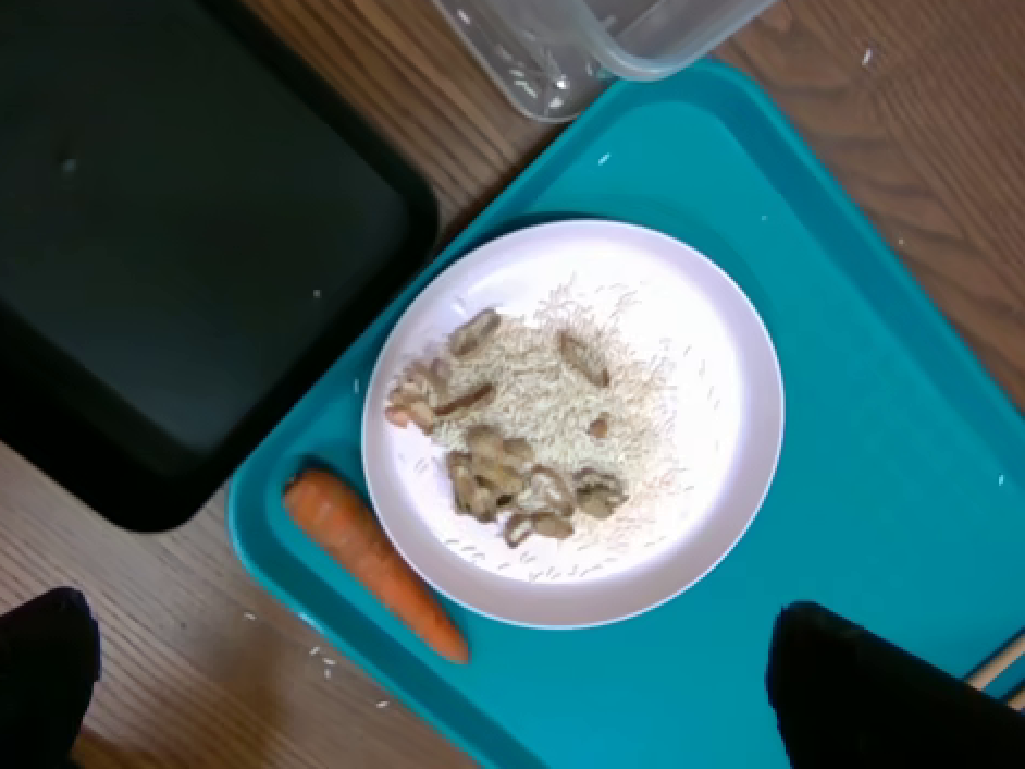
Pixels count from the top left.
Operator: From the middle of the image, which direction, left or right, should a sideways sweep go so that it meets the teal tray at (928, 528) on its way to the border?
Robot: right
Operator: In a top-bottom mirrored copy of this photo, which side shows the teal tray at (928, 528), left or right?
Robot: right
